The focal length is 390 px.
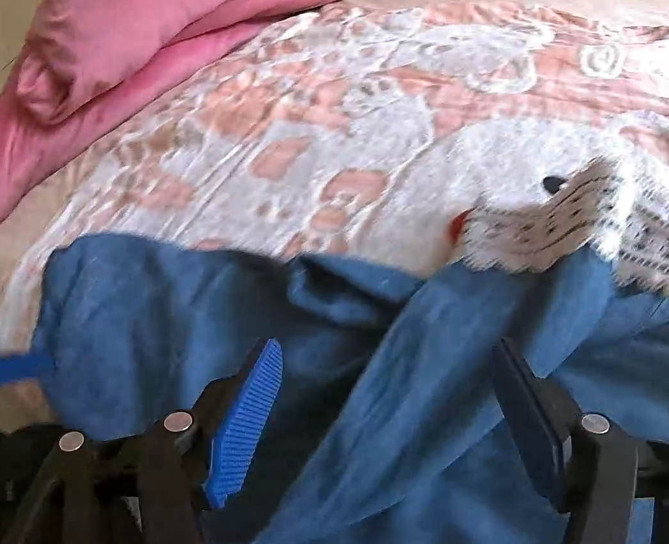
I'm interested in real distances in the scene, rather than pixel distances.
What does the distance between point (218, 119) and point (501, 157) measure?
0.992 ft

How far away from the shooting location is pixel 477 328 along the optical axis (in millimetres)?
180

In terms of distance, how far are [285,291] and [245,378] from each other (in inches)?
5.22

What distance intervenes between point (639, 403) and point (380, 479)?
134 millimetres

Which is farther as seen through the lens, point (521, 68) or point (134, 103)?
point (134, 103)

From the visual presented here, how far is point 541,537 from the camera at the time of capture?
13.2cm

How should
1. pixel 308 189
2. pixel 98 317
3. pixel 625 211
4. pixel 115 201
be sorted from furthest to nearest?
pixel 115 201 → pixel 308 189 → pixel 98 317 → pixel 625 211

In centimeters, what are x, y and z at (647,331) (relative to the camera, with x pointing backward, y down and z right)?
(-15.7, 3.5, 16.3)

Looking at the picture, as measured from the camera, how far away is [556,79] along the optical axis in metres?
0.321

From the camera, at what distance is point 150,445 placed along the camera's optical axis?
0.233ft

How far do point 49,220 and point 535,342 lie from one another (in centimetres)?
57.9

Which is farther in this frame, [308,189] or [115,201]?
[115,201]

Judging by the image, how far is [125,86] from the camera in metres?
0.530

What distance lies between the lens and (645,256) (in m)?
0.172

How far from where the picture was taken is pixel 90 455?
7.0cm

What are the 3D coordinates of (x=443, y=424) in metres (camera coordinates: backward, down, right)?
(-0.168, 0.072, 0.049)

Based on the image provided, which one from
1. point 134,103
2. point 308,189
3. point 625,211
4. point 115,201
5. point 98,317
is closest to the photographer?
point 625,211

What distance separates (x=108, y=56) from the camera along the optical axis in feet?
1.372

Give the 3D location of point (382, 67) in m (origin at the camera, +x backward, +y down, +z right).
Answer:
(-0.415, -0.240, 0.051)

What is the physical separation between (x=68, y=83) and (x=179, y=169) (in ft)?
0.880

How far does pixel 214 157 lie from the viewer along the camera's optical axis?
0.378 meters

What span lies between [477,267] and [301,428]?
0.126 meters

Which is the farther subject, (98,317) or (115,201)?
(115,201)
